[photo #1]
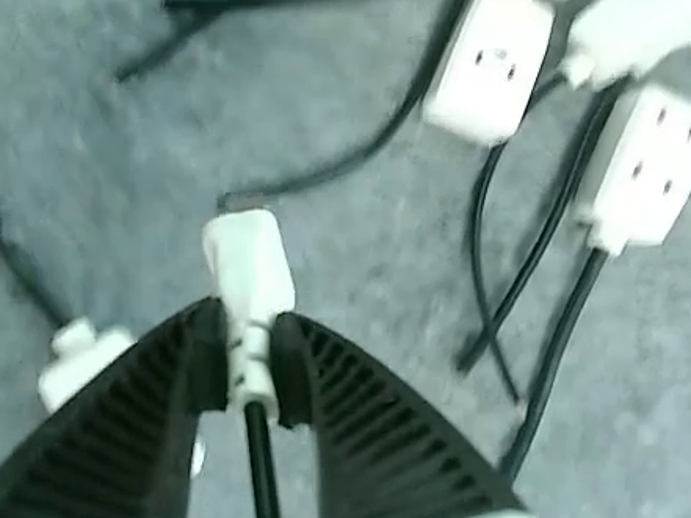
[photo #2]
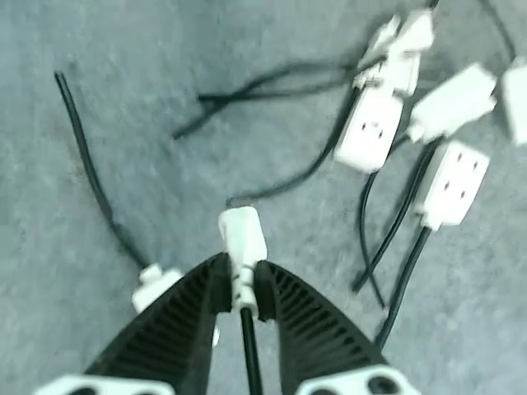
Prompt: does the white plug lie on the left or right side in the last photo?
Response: right

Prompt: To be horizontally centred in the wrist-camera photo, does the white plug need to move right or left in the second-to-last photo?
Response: left

